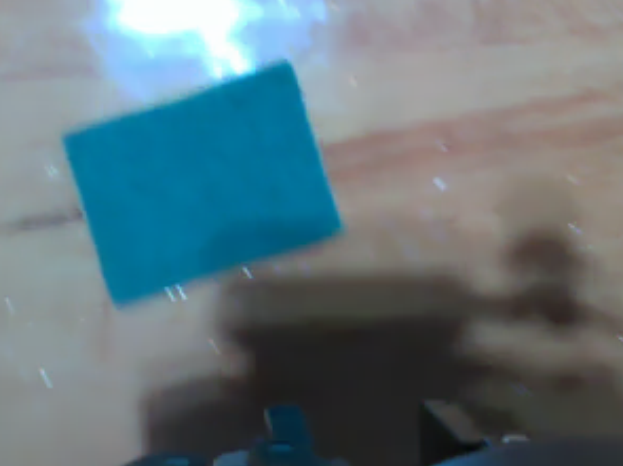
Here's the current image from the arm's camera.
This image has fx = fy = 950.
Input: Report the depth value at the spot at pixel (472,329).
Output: It's roughly 40.2 cm from the lens.
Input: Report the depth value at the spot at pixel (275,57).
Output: It's roughly 38.5 cm from the lens.
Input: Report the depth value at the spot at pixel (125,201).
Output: It's roughly 36.0 cm from the lens.
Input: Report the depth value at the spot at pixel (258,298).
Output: It's roughly 39.3 cm from the lens.
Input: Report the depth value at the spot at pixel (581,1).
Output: It's roughly 39.4 cm from the lens.
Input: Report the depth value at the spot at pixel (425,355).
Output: It's roughly 40.1 cm from the lens.
